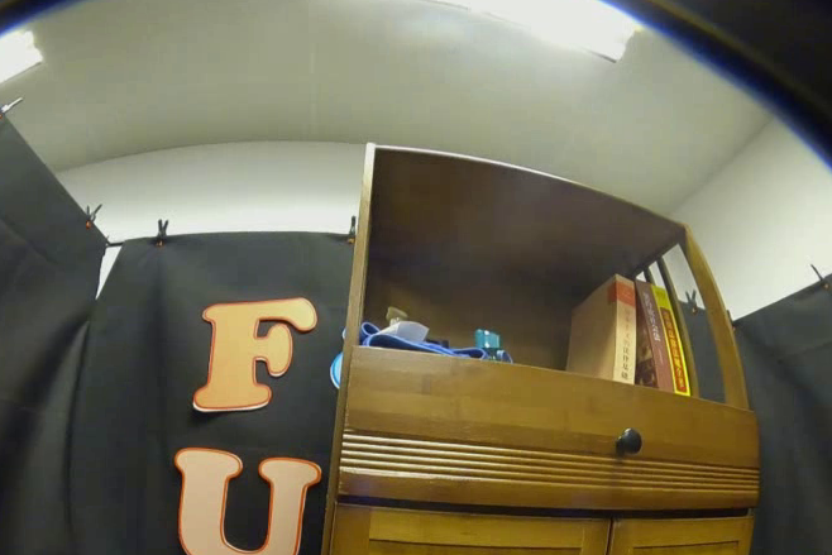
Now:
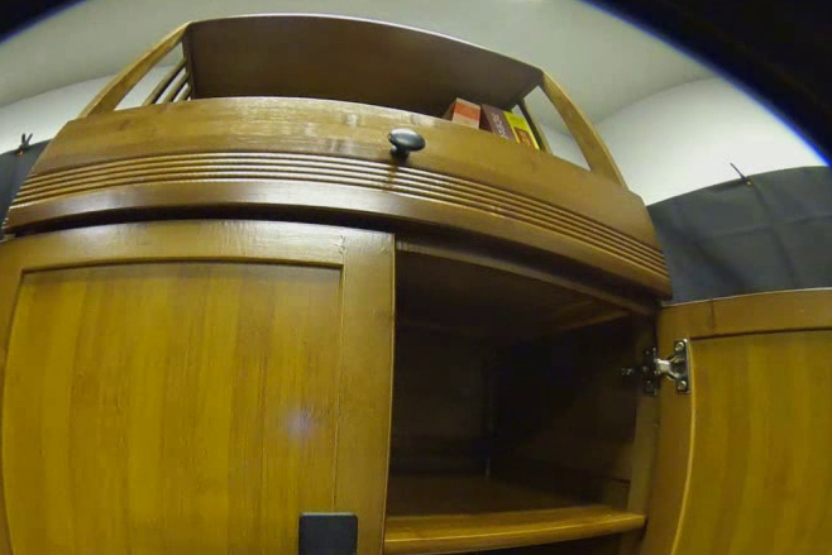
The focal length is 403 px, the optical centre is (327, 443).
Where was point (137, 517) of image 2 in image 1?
out of view
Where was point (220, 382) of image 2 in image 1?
out of view
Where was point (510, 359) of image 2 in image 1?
hidden
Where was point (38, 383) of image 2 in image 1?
out of view
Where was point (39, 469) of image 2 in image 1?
out of view
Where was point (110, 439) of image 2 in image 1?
out of view
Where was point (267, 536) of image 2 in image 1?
out of view
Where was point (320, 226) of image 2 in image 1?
[578, 519]
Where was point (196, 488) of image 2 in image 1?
out of view
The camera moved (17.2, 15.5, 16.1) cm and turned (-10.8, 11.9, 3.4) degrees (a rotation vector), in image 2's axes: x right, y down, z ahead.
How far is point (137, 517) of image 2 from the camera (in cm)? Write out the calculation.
Same point in image 1: out of view, so can't triangulate
Depth by eye ≈ 21.9 cm
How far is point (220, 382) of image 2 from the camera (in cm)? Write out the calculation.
Same point in image 1: out of view, so can't triangulate
Depth by eye ≈ 22.1 cm
